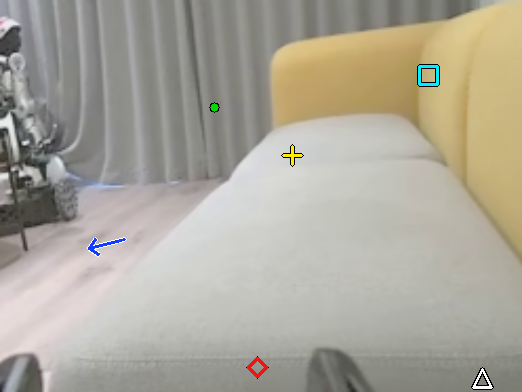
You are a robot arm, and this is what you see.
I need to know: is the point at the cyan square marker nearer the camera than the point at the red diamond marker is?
nope
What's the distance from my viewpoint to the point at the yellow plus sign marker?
approx. 1.75 metres
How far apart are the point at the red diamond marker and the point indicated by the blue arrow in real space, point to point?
approx. 1.92 metres
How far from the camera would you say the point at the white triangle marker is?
approx. 0.63 metres
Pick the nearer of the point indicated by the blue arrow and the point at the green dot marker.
the point indicated by the blue arrow
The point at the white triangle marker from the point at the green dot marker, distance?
approx. 3.08 metres
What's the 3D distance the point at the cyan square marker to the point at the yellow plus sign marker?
approx. 0.75 metres
